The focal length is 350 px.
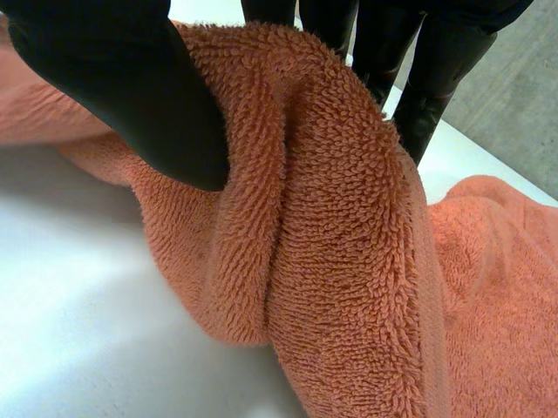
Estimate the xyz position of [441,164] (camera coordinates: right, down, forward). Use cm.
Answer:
(22.3, -5.7, 46.0)

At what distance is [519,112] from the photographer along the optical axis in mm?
554

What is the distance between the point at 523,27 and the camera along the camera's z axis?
52.8 cm

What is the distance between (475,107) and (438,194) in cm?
31.9

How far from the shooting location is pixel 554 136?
0.528 metres

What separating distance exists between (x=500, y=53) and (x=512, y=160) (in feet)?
0.579

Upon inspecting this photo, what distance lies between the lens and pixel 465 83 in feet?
1.967

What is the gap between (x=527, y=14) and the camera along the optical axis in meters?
0.522

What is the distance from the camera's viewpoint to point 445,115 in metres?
0.634

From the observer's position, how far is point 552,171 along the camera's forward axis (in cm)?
53.9

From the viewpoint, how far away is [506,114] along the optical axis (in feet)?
1.858

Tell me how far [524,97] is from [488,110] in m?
0.052

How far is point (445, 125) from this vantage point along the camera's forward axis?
2.023 feet

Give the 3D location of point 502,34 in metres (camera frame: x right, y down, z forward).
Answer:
(0.365, -0.277, 0.548)

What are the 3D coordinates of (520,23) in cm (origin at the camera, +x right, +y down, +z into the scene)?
(38.0, -28.6, 53.0)
